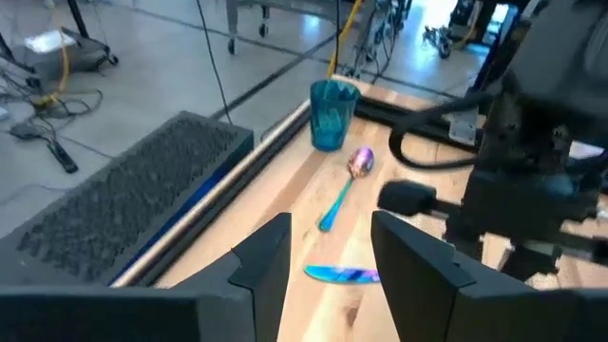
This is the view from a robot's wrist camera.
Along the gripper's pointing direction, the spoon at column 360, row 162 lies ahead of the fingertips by 42 cm.
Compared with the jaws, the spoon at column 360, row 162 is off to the right.
